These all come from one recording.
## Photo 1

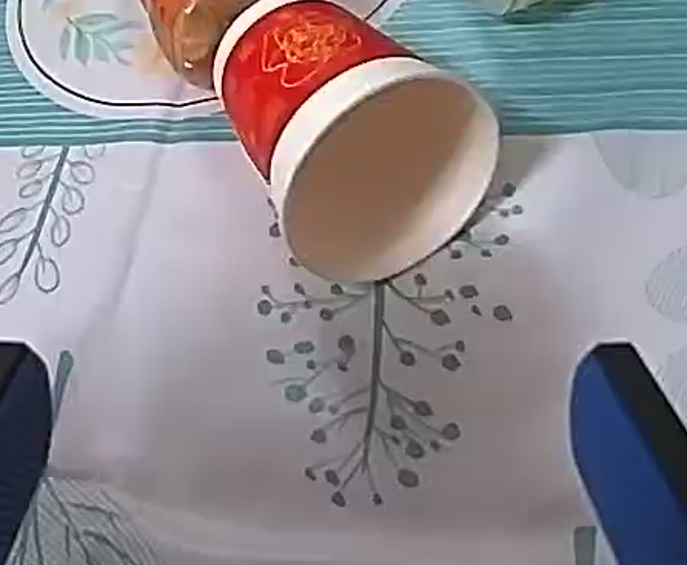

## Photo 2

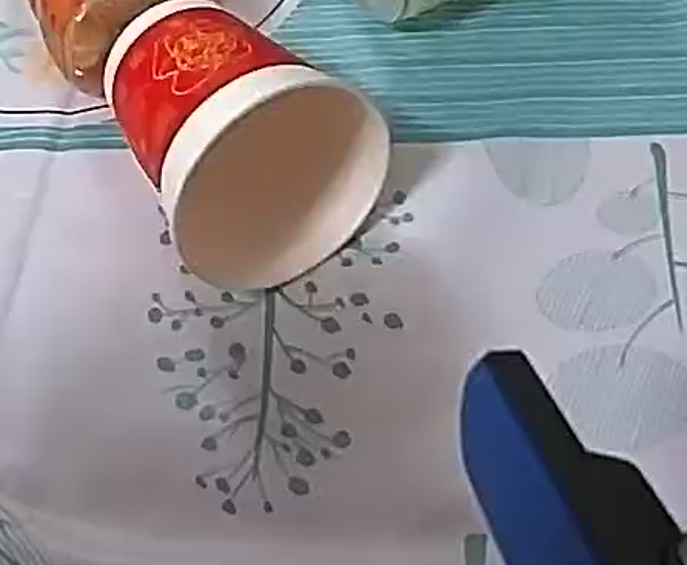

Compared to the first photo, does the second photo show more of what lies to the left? No.
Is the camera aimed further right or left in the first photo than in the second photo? Left.
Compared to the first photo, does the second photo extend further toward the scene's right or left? Right.
